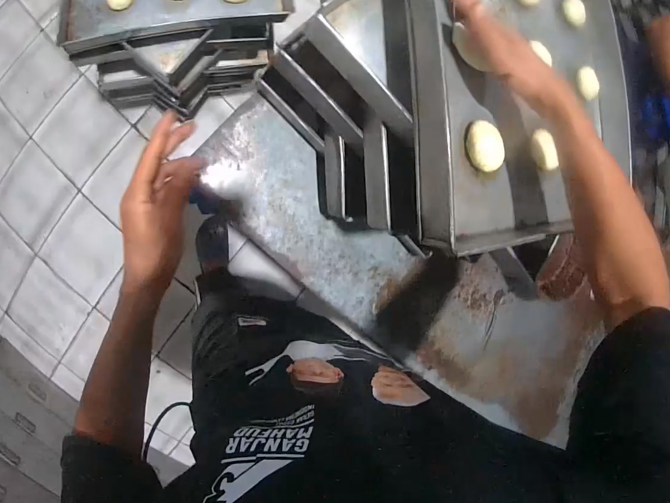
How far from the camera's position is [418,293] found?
0.768 meters

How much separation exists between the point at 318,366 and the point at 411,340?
0.463m

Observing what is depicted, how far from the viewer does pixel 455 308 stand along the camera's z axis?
2.696 feet

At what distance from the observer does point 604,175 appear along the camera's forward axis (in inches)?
10.87

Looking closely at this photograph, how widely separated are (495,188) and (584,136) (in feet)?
0.451

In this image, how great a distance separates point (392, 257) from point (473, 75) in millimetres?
414

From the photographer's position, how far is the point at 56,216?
3.489 ft

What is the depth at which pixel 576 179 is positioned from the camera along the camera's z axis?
0.989 ft

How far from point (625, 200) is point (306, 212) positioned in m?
0.499

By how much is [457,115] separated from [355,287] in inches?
16.19

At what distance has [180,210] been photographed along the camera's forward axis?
315mm

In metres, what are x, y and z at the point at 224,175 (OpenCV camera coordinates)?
(-0.181, -0.121, 0.577)

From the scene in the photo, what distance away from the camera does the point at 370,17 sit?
0.377 meters

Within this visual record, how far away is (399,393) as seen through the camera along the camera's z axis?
1.074ft

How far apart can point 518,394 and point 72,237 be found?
158.2 cm

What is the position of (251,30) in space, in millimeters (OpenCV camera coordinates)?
(-213, -536, 777)

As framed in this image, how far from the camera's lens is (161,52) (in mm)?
600

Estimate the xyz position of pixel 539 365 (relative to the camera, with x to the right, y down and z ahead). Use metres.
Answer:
(0.641, 0.376, 1.007)
